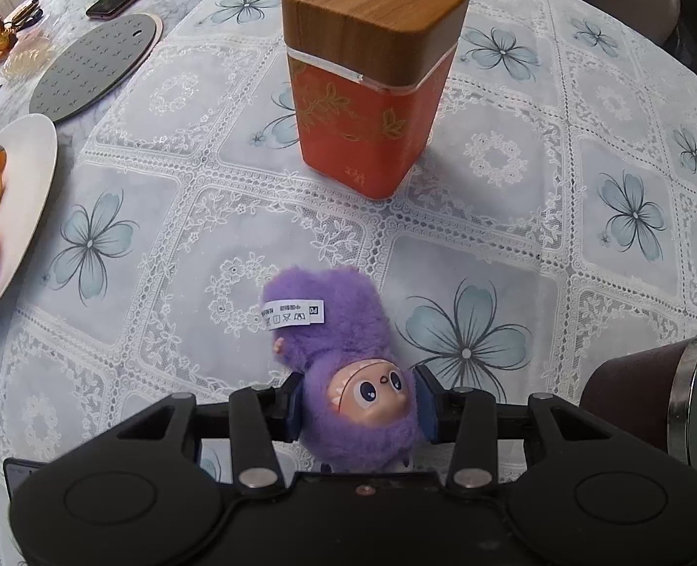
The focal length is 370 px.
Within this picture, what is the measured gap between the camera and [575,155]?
0.231 meters

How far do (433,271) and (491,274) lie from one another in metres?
0.035

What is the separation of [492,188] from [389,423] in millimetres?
170

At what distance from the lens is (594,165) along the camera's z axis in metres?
0.228

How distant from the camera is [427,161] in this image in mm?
224

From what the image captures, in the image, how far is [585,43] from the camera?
28.1cm

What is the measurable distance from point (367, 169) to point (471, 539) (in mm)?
171

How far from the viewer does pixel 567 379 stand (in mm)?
186

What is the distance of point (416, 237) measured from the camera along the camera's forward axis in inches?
8.24

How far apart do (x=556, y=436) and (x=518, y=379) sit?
12.9 centimetres

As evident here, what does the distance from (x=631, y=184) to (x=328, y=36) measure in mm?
264

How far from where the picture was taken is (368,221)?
0.211m

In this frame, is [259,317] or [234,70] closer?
[259,317]

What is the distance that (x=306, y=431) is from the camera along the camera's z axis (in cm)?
11.9

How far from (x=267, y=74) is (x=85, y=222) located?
17.4 centimetres

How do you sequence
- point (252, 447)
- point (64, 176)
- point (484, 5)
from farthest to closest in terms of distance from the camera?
point (484, 5), point (64, 176), point (252, 447)

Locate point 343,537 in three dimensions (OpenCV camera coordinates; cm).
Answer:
(-0.1, 3.9, 4.7)

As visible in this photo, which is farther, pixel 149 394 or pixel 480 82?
pixel 480 82

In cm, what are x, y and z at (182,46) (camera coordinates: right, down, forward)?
(-15.3, -21.3, 25.5)

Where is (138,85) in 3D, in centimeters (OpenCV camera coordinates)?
(-18.5, -17.1, 24.6)

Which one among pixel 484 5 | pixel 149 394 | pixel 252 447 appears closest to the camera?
pixel 252 447

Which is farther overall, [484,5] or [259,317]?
[484,5]

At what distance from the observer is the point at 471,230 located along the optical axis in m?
0.211
